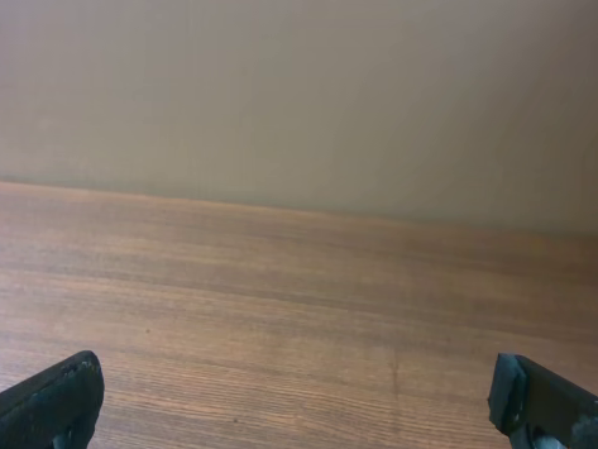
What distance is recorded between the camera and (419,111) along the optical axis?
561mm

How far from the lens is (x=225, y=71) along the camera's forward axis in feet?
1.851

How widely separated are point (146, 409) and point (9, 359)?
0.130 metres

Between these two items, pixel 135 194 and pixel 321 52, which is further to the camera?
pixel 135 194

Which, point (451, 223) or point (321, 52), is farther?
point (451, 223)

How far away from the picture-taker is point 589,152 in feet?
1.826

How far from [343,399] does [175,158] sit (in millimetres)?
450

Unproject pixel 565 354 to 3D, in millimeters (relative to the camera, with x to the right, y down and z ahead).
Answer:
(247, 121, 374)

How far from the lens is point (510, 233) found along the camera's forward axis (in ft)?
1.954

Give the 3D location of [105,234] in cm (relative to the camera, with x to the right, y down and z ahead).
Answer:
(-24.9, 1.3, 52.8)

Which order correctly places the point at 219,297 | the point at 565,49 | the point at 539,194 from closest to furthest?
the point at 219,297
the point at 565,49
the point at 539,194

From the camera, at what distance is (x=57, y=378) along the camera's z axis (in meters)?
0.078

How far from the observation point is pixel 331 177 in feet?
2.017

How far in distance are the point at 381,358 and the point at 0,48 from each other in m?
0.658

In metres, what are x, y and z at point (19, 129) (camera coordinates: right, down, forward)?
(-0.433, -0.147, 0.633)

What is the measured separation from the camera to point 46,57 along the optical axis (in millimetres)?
582

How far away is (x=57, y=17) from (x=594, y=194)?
0.793 meters

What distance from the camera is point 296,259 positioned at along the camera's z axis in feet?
1.629

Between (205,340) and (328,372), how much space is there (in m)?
0.112

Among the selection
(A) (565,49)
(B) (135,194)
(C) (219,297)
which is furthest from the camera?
(B) (135,194)

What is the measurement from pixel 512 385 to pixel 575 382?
1.097 feet

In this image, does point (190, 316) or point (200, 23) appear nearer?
point (190, 316)

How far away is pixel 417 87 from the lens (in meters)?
0.548
